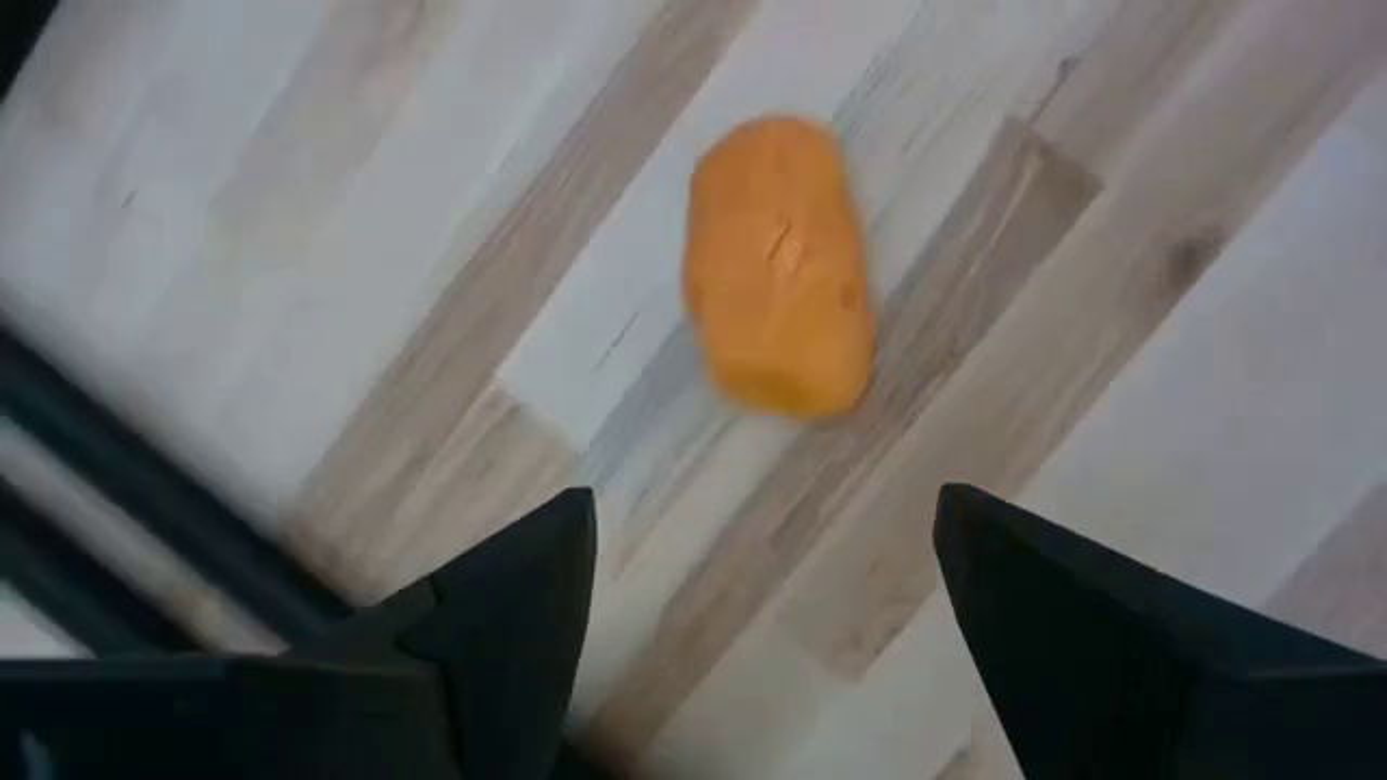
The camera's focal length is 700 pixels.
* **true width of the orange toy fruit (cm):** 5.3
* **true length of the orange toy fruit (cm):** 8.9
